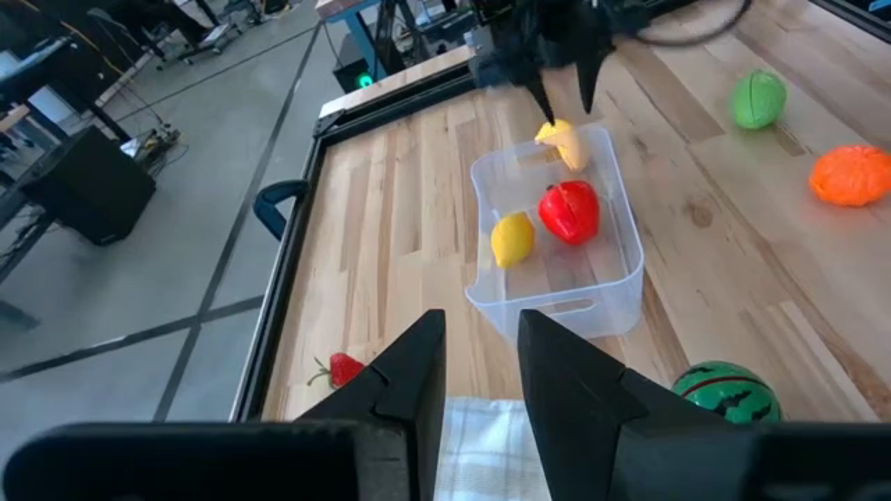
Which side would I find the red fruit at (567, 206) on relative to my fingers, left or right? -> Right.
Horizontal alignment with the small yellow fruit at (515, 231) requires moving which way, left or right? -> Right.
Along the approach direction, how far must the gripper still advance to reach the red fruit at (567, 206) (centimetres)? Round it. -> 34 centimetres.
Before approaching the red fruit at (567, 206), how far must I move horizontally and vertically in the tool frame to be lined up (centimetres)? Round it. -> 10 centimetres right, 5 centimetres down.
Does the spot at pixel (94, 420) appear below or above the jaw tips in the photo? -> Below.
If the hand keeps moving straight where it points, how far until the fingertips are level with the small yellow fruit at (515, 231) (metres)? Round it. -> 0.35 metres.
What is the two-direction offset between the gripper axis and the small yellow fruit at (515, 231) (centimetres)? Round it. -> 6 centimetres right, 8 centimetres down.
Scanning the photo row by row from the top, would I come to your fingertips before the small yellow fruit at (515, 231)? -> No.
